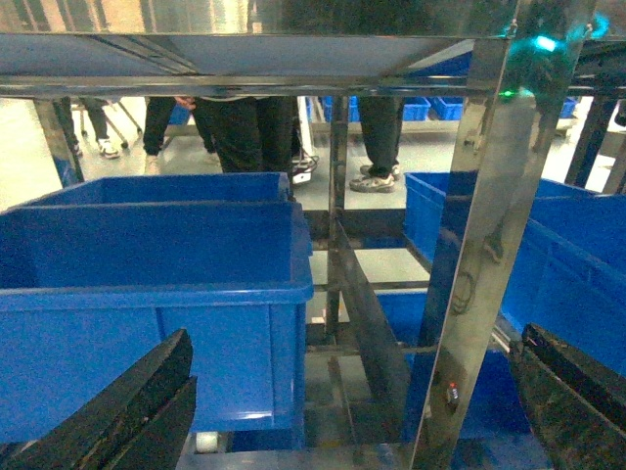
Q: Tell me the sideways offset of the crate at (148, 295) relative to the end effector. Measure in m.
A: left: 0.152 metres
Q: What is the depth gap between the gripper fingertips and the crate at (148, 295), along the approach direction only in m?
A: 0.187 metres
